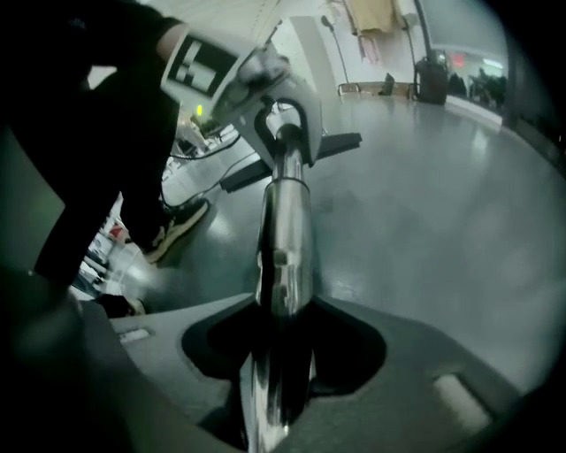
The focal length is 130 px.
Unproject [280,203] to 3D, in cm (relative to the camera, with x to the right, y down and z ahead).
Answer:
(-0.4, -2.1, 11.8)

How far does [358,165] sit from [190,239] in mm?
510

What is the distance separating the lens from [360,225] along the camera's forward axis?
0.661 ft

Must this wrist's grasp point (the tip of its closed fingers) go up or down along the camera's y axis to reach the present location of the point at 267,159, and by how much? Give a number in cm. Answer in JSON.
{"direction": "up", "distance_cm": 14.6}

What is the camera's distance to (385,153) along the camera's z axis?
28.5 centimetres

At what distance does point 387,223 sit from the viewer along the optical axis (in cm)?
18.5

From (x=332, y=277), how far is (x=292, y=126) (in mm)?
222

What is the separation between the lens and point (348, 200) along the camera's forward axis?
0.785 feet

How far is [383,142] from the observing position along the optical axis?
32.0 centimetres

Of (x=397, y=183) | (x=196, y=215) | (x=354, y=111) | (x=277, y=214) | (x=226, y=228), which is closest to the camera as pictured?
(x=277, y=214)

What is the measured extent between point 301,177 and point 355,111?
0.89 m

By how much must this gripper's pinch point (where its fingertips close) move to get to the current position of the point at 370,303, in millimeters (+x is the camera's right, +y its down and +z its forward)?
(113, 42, 28)

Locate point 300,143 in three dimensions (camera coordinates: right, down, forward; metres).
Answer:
(0.020, -0.107, 0.155)

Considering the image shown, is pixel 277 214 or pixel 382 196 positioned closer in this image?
pixel 277 214

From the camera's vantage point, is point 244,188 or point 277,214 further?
point 244,188

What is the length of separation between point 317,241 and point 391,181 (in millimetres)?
205

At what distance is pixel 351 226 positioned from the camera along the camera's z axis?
0.21 meters

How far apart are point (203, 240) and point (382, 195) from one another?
16.87 inches

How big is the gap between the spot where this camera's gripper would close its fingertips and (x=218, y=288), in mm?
176

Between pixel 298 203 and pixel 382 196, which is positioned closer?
pixel 298 203

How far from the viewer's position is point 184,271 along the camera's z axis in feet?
0.93

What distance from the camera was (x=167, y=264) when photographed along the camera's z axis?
329 millimetres

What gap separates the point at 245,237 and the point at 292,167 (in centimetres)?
18.9

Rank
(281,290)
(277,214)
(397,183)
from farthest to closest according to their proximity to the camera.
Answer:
(397,183) → (277,214) → (281,290)

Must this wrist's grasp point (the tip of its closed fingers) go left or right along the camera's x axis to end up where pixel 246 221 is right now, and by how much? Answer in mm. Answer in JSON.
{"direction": "left", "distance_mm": 84}

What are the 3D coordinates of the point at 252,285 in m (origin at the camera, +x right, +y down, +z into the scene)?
(-0.053, 0.096, 0.206)

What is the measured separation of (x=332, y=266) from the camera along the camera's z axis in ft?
0.59
